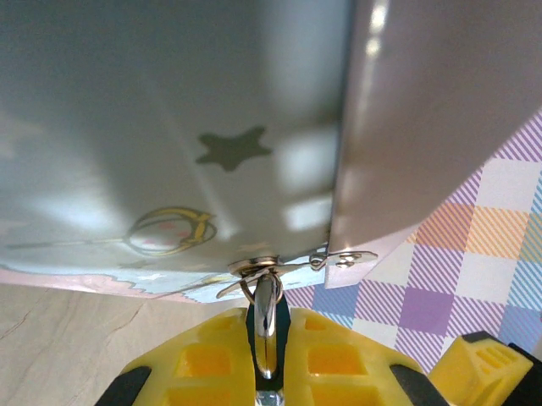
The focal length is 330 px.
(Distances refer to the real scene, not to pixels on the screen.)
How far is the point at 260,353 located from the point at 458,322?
0.706m

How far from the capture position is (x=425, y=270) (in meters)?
0.638

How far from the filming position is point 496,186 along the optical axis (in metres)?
0.587

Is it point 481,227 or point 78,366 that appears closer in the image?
point 78,366

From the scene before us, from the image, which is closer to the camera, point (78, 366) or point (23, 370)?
point (23, 370)

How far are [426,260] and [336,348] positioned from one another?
0.641m

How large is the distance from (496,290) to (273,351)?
0.701 m

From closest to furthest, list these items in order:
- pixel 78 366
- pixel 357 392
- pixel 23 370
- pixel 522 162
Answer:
pixel 357 392
pixel 23 370
pixel 78 366
pixel 522 162

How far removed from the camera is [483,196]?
23.42 inches

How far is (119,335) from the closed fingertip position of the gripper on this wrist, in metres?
0.115

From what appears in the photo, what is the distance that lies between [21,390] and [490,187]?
68.7 centimetres

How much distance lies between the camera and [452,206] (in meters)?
0.610

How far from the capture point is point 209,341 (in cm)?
7.2

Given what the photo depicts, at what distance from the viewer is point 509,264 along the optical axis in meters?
0.601

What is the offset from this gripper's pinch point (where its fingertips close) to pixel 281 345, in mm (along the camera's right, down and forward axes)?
(3, -3, -18)

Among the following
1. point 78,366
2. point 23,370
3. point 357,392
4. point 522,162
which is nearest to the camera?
point 357,392

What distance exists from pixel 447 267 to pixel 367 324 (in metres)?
0.195

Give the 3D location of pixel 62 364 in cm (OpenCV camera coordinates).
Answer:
(-8.4, 6.6, 13.5)

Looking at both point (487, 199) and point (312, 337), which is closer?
point (312, 337)

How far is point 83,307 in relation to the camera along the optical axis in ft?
0.468

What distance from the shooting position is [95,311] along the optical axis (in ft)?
0.493

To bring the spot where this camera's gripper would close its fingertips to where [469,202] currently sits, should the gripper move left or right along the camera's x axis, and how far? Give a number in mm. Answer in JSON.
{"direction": "right", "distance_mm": 370}

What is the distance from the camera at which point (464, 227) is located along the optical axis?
0.610m

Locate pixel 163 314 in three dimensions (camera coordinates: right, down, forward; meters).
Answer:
(-0.067, 0.071, 0.215)

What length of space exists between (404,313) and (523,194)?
0.305 m

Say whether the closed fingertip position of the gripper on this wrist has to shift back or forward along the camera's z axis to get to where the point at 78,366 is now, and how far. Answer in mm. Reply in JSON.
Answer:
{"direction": "forward", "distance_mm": 52}

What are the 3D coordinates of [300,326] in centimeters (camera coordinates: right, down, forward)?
(0.8, 2.9, 7.9)
